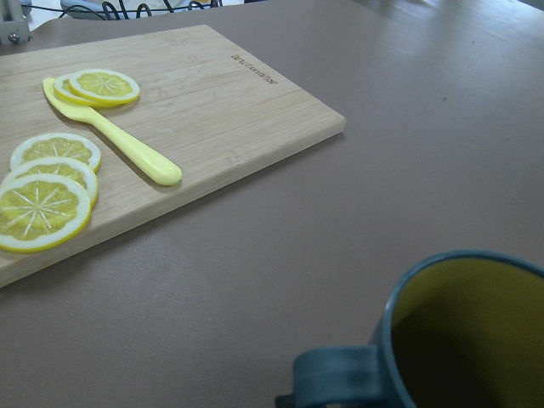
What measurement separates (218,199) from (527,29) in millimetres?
911

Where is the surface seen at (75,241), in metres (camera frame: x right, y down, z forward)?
(-0.120, 0.022, 0.241)

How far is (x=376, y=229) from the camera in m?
0.320

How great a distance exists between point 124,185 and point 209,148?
3.10 inches

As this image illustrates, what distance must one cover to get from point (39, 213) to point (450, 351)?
9.29 inches

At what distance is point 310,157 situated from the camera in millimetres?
373

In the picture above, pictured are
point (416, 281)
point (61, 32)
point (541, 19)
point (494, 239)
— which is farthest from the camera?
point (541, 19)

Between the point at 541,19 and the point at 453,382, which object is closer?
the point at 453,382

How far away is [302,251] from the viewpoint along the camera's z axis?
289mm

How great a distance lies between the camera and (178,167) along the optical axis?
0.302 m

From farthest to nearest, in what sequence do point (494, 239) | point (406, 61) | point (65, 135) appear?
point (406, 61), point (494, 239), point (65, 135)

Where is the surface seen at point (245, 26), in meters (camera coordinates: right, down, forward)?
(-0.039, -0.256, 0.563)

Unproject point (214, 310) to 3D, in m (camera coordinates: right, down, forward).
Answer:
(-0.035, 0.064, 0.242)

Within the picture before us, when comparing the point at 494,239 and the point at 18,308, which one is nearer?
the point at 18,308

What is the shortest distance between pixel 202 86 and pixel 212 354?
0.270m

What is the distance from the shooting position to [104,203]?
26.3 centimetres

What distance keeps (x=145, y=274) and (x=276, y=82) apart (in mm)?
267

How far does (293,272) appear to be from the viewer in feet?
0.898

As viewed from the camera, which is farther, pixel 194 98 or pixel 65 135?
pixel 194 98

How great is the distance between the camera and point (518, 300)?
14.8 centimetres

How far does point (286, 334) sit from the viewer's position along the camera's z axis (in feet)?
0.785

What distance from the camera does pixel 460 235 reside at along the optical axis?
1.097ft

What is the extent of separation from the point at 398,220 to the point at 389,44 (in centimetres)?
40.7
